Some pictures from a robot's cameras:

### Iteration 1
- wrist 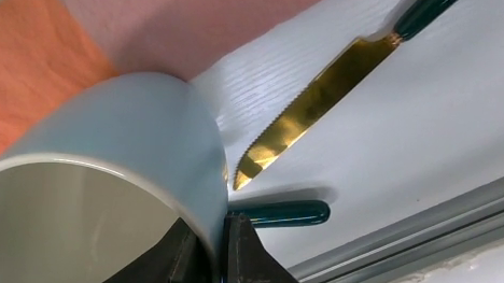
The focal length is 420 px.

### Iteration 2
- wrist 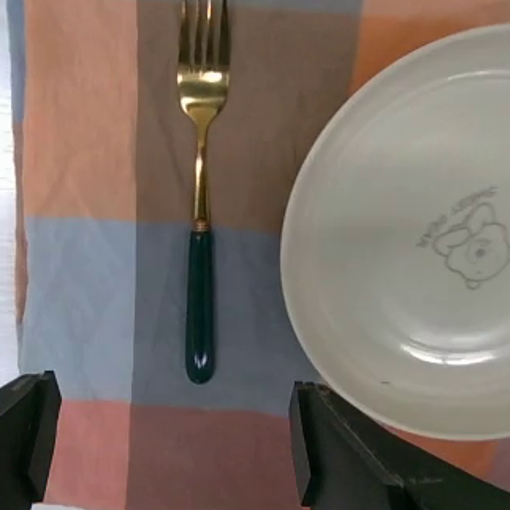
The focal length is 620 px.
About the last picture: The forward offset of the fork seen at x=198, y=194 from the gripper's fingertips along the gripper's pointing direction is 16.2cm.
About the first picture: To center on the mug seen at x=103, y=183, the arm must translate left.
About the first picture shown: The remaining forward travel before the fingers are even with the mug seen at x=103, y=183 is 4.0cm.
